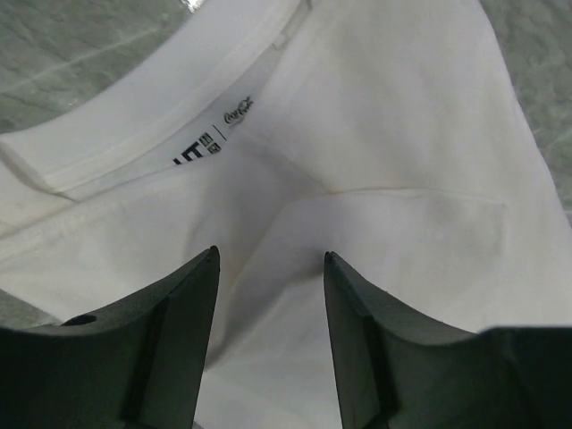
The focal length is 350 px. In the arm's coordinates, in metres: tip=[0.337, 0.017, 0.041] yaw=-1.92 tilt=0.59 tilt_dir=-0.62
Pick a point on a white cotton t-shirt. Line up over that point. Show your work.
White cotton t-shirt: at (382, 149)
Where the gripper would land: (265, 240)
Error right in the picture ≈ 0.056 m
Error up in the picture ≈ 0.043 m
Picture right, in the arm's axes = (cos(yaw), sin(yaw)) = (cos(-1.92), sin(-1.92)) = (-0.342, -0.940)
Picture up, in the arm's axes = (-sin(yaw), cos(yaw)) = (0.940, -0.342)
Move = error right * picture right + error up * picture up = 0.056 * (-0.342, -0.940) + 0.043 * (0.940, -0.342) = (0.021, -0.067) m
Goal = tip + move = (0.337, 0.017) + (0.021, -0.067) = (0.358, -0.050) m
Distance to move = sqrt(0.021^2 + (-0.067)^2) = 0.070 m
Lined up already (within 0.02 m)? 0.070 >= 0.02, so no
